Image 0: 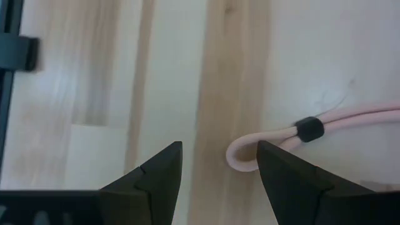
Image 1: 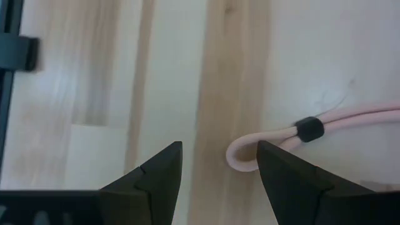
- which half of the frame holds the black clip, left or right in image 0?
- Left.
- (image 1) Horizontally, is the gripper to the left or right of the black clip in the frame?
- Right.
